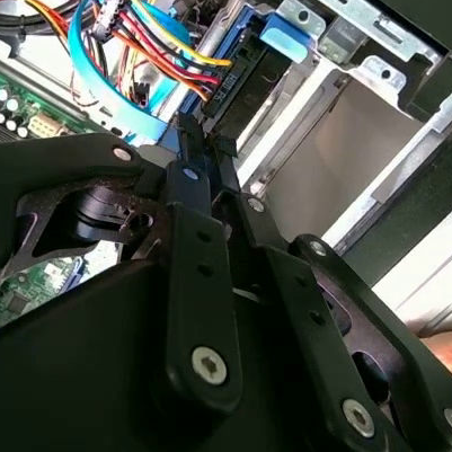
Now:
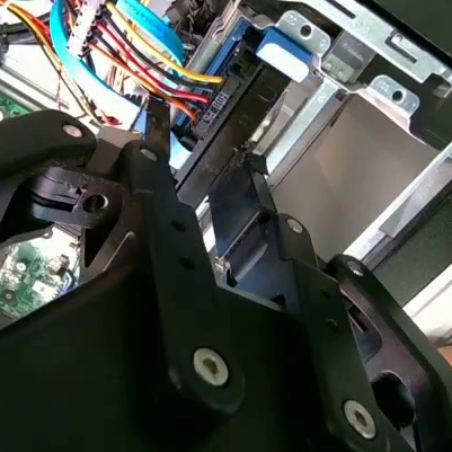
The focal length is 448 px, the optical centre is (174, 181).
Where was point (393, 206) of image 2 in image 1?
[383, 175]
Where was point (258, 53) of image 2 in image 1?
[262, 37]
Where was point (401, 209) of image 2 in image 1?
[390, 177]
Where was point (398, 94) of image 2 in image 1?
[386, 72]
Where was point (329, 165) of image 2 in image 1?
[328, 147]
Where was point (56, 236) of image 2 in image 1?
hidden
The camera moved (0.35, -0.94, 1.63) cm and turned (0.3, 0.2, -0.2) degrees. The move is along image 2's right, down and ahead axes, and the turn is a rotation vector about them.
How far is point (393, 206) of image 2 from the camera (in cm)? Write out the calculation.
Same point in image 1: (383, 175)
Lens distortion: small
Without the rotation = (383, 175) rotated by (-0.3, -0.2, 0.2) degrees = (381, 178)
Parallax in y = 178 - 206 = -28 px
Pixels from centre = 178 - 181 = -3 px
Depth = (focal length * move down - pixels from centre * move ahead) / parallax = (448 * (-0.94) - (-3) * 1.63) / (-28) = (-421.12 - (-4.89)) / (-28) = -416.23 / (-28) = 14.9 cm
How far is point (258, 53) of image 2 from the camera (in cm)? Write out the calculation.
Same point in image 1: (262, 37)
Lens distortion: small
Without the rotation = (262, 37) rotated by (-0.3, -0.2, 0.2) degrees = (261, 40)
Parallax in y = 40 - 53 = -13 px
Pixels from centre = 40 - 181 = -141 px
Depth = (focal length * move down - pixels from centre * move ahead) / parallax = (448 * (-0.94) - (-141) * 1.63) / (-13) = (-421.12 - (-229.83)) / (-13) = -191.29 / (-13) = 14.7 cm
